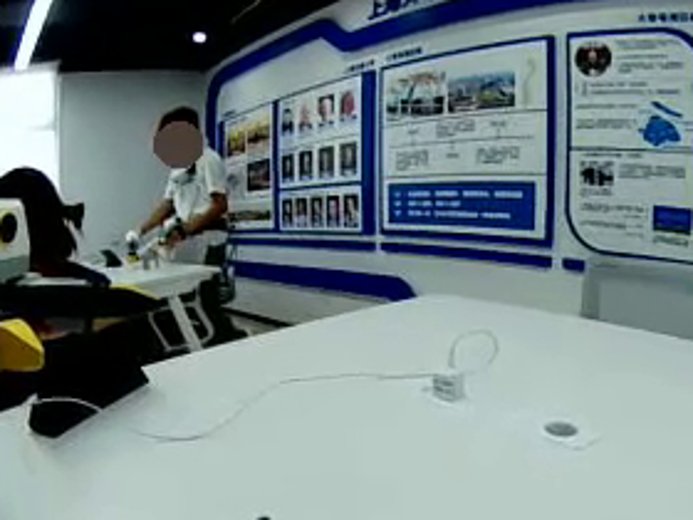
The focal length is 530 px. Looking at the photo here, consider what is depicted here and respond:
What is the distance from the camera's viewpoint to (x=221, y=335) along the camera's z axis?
2.859 m

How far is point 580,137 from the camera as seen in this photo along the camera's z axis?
2212 millimetres

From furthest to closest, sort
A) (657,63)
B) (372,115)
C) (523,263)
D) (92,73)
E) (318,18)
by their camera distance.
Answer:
(92,73) → (318,18) → (372,115) → (523,263) → (657,63)

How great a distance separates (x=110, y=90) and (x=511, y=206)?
3.850m

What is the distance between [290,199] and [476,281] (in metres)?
1.807

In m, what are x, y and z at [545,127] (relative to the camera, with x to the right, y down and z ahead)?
(0.915, -0.676, 2.343)

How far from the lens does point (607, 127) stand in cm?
209.6

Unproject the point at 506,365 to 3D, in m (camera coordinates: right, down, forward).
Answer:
(0.260, 0.169, 0.812)

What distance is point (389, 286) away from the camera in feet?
10.913

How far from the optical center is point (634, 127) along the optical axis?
6.548ft

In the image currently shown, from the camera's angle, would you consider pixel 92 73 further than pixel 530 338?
Yes

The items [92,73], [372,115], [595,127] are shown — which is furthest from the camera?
[92,73]

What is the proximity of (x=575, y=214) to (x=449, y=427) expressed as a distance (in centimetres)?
197.2

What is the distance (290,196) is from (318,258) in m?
0.561

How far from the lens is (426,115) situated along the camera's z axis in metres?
2.919

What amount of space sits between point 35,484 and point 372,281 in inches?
118.33

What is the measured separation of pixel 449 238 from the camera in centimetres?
289.7

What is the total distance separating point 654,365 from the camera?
77.0cm

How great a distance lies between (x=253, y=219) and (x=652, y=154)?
331.8 cm

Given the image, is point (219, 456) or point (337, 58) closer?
point (219, 456)

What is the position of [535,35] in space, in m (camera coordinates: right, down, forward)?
(0.861, -1.166, 2.326)

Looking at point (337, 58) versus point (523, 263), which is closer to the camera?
point (523, 263)

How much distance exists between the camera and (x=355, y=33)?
332.7 centimetres
